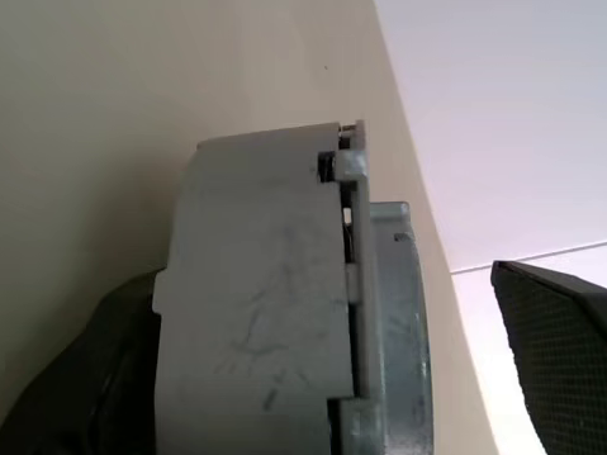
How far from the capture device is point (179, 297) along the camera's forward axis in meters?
0.071

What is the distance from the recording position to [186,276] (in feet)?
0.237

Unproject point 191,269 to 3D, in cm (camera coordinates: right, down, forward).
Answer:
(-1.6, 0.6, 7.3)

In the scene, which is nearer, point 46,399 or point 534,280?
point 46,399

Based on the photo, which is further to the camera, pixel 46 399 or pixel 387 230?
pixel 387 230

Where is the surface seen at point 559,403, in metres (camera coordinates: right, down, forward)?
(0.040, 0.028, 0.079)

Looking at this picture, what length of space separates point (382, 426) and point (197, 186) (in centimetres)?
4.6

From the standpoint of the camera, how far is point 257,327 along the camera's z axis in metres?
0.068

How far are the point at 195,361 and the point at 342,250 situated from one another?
0.084 feet

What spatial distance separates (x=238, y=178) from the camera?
3.24 inches

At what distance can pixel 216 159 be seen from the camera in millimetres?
87

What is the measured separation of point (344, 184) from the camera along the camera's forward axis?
0.079 metres

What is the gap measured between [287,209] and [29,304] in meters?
0.044

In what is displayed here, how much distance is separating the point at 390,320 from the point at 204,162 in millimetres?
41

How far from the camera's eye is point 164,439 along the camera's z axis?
0.065 metres

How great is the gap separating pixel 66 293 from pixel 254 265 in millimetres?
37

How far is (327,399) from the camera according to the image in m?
0.065

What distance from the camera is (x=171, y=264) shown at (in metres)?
0.073

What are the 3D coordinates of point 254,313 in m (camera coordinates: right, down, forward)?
(-0.007, 0.012, 0.069)

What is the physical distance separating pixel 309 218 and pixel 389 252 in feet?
0.057
